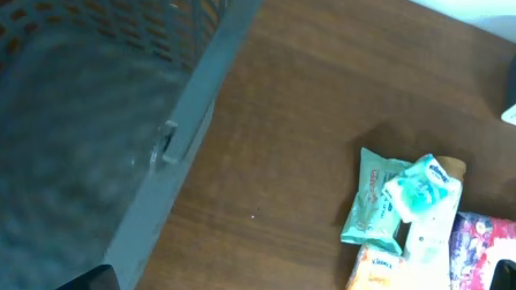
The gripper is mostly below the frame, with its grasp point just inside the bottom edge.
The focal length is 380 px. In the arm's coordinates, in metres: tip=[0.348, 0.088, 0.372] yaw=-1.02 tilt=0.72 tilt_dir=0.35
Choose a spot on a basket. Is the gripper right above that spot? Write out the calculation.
Basket: at (77, 116)
Where the gripper would land: (251, 253)
Error right in the image ≈ -0.208 m
Error up in the image ≈ 0.152 m
Image right, in the arm's axes = (cos(yaw), sin(yaw)) = (cos(-1.02), sin(-1.02)) = (0.523, -0.852)
Image up, in the arm's axes = (-sin(yaw), cos(yaw)) = (0.852, 0.523)
Move = error right * image right + error up * image up = -0.208 * (0.523, -0.852) + 0.152 * (0.852, 0.523) = (0.021, 0.257) m
New position = tip + move = (0.348, 0.088) + (0.021, 0.257) = (0.369, 0.345) m
Length of the move = sqrt(0.021^2 + 0.257^2) = 0.258 m
Lined up (within 0.02 m)? 0.258 >= 0.02, so no
